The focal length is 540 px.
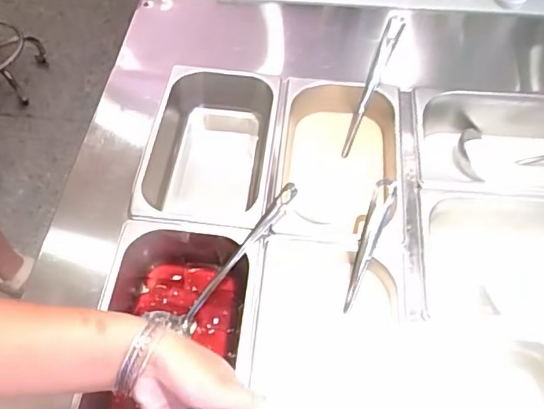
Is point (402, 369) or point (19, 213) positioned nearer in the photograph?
point (402, 369)

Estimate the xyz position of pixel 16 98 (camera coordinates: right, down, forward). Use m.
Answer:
(-0.806, -0.334, 1.718)

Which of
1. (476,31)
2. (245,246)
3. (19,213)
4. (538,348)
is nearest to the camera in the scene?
(538,348)

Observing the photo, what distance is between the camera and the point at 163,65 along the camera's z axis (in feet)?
2.485

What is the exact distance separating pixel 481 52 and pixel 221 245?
0.460 metres

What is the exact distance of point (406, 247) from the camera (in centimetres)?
59.0

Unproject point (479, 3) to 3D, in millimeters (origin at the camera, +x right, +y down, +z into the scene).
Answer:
(283, -273, 739)

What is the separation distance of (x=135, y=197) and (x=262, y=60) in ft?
0.917

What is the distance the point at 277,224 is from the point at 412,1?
386 mm

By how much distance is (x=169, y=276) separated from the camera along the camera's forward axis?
647 millimetres

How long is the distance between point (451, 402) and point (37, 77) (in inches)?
64.27

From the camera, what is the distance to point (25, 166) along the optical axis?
1.639m

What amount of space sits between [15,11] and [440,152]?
68.88 inches

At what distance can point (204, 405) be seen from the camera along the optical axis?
1.333ft

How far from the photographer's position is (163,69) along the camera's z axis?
75.3 cm

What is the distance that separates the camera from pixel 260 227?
59.6 cm

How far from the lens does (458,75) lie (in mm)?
791

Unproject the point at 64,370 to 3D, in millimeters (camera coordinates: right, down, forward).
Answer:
(-146, 116, 382)

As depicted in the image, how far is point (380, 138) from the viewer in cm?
72.1

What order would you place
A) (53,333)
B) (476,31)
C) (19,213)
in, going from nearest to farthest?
(53,333)
(476,31)
(19,213)

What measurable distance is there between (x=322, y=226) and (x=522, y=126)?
304 millimetres

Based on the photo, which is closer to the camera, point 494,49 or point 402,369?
point 402,369

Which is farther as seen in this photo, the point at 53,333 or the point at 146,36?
the point at 146,36
